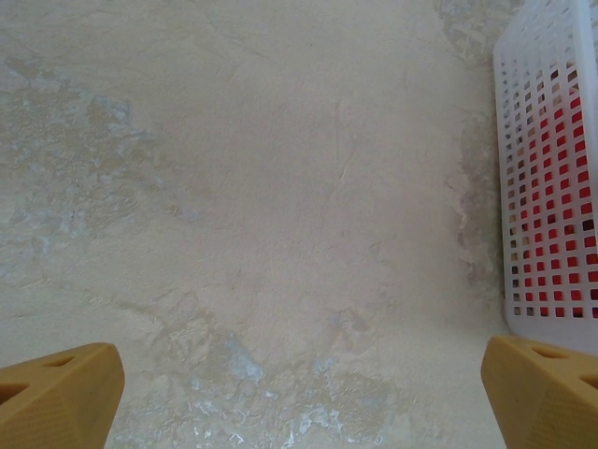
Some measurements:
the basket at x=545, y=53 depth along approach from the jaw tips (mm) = 239
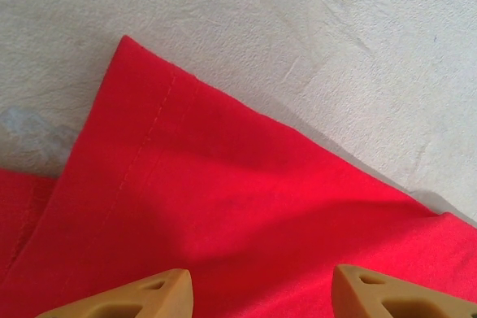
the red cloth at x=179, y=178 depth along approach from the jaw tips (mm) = 13
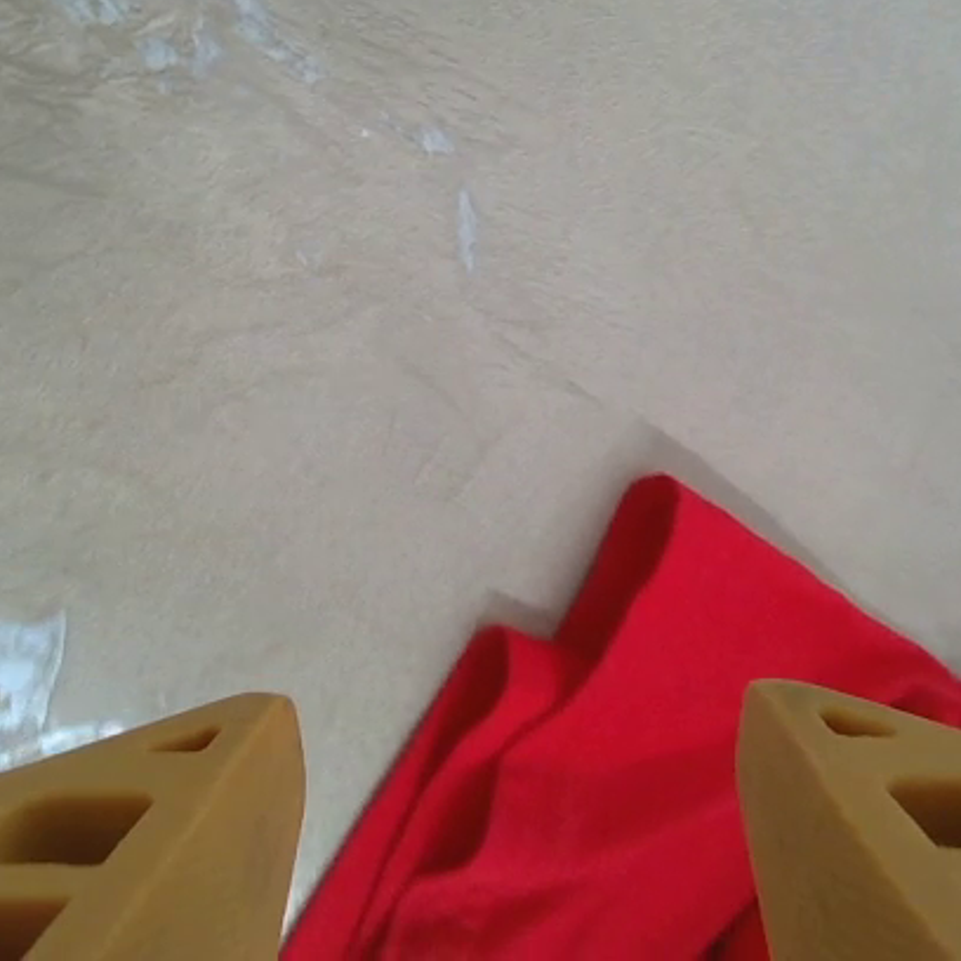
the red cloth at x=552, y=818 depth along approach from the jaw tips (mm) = 64
